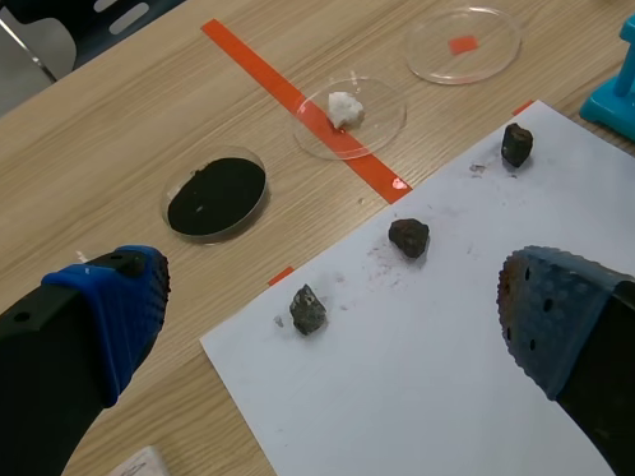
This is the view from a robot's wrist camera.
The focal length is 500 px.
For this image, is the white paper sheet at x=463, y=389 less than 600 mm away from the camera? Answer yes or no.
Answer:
yes
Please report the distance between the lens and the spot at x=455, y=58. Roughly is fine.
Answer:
429 mm
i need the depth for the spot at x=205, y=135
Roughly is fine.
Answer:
445 mm
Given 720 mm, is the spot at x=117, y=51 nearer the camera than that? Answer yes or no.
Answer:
yes
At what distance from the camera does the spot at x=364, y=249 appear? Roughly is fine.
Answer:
343 mm
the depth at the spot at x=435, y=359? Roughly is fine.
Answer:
291 mm
